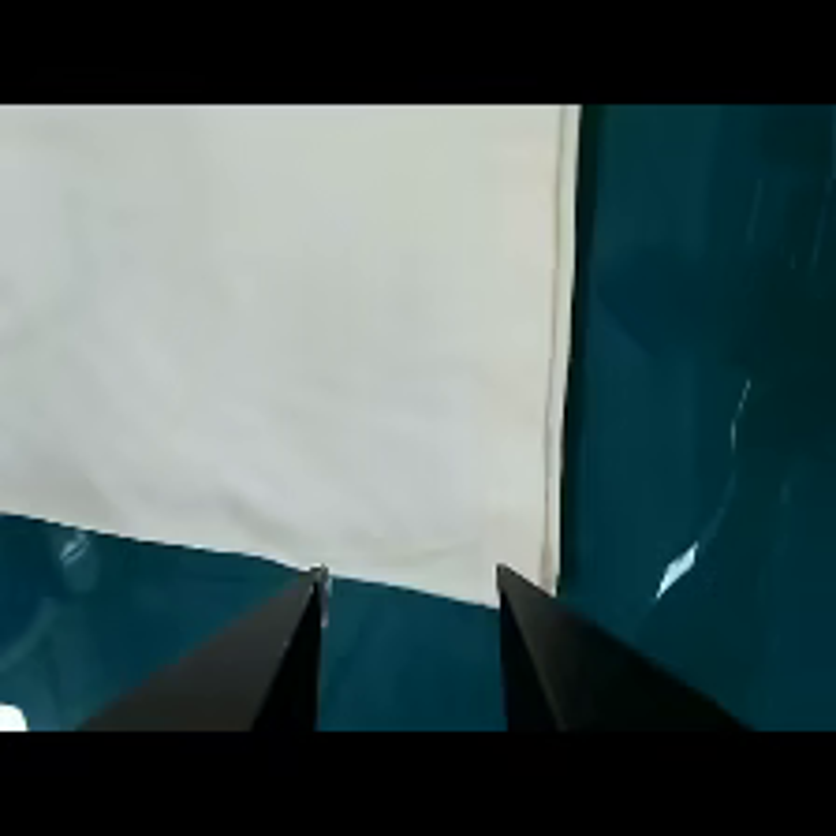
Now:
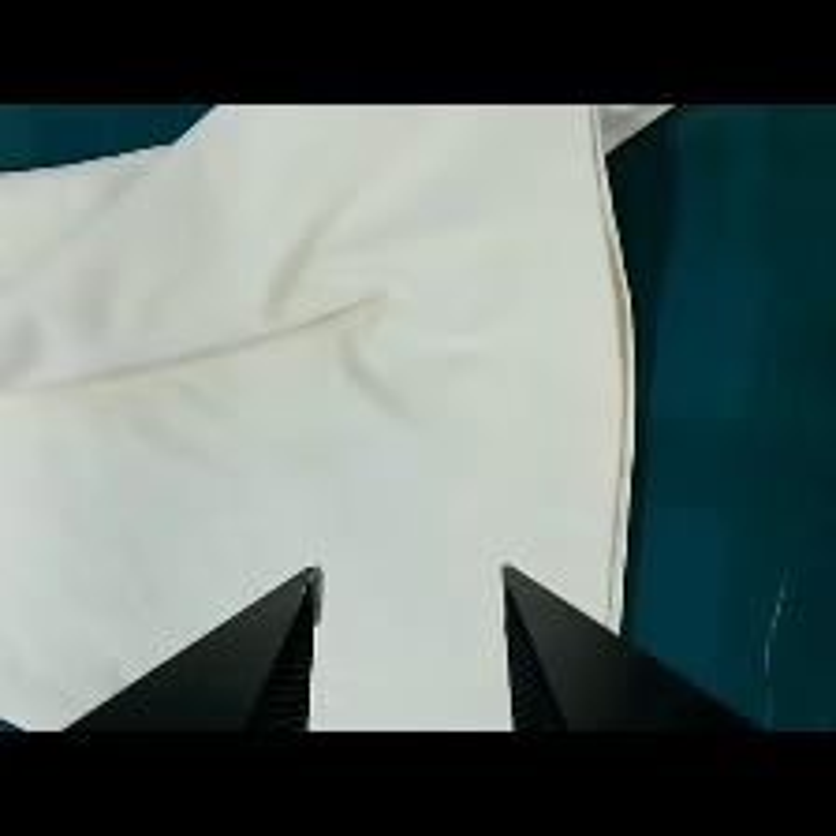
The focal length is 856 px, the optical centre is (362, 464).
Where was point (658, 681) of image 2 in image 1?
on the gripper
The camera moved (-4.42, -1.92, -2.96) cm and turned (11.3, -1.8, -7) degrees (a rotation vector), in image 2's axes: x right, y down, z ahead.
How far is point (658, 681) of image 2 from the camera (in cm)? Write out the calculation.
Match in image 1: it moves with the camera, so can't triangulate
Depth ≈ 11.9 cm
